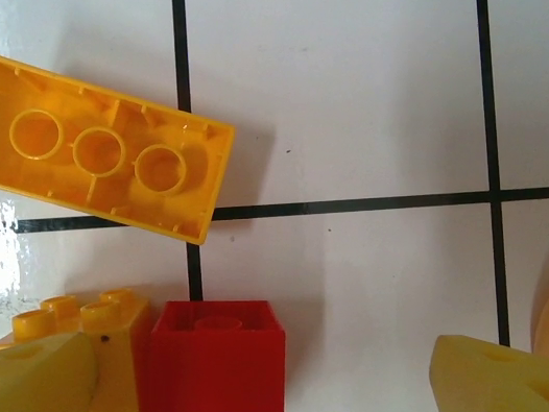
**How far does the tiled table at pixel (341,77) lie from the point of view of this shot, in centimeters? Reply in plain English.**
The z-distance from the camera to the tiled table at pixel (341,77) is 13.3 cm.

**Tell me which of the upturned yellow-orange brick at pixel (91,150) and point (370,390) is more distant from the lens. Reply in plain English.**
In terms of distance to the camera, between the upturned yellow-orange brick at pixel (91,150) and point (370,390) the larger belongs to point (370,390).

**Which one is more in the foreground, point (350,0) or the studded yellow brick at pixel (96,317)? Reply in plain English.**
The nearer to the camera, of point (350,0) and the studded yellow brick at pixel (96,317), is the studded yellow brick at pixel (96,317).

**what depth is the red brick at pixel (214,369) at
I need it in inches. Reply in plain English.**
Looking through the camera, the red brick at pixel (214,369) is about 3.6 in away.

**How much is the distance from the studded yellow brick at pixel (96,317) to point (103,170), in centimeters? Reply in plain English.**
As the crow flies, the studded yellow brick at pixel (96,317) to point (103,170) is 3.9 cm.

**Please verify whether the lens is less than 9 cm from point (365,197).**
No

